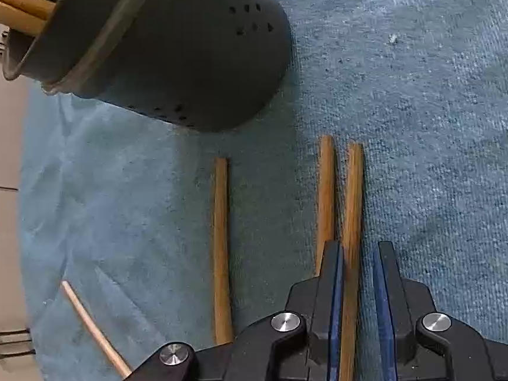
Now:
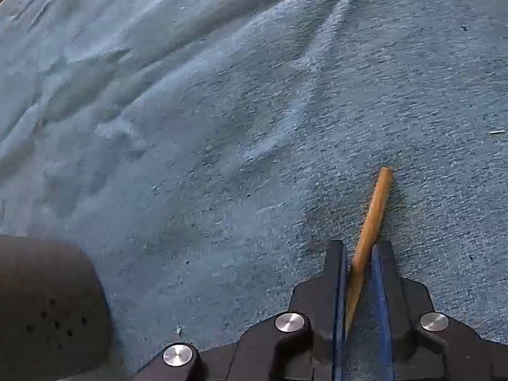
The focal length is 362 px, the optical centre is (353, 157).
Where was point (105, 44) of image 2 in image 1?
out of view
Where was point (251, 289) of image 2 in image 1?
out of view
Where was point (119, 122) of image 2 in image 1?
out of view
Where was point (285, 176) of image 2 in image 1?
out of view
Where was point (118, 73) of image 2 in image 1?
out of view
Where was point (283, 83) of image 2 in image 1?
out of view
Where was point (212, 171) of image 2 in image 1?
out of view
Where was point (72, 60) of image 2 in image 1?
out of view
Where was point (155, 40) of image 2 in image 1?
out of view
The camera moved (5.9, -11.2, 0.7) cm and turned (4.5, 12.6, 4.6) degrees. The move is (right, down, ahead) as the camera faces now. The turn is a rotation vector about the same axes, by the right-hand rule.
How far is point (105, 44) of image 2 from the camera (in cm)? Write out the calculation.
Match in image 1: out of view, so can't triangulate
Estimated depth: about 17.1 cm
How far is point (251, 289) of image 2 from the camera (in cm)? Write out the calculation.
Match in image 1: out of view, so can't triangulate
Estimated depth: about 13.1 cm
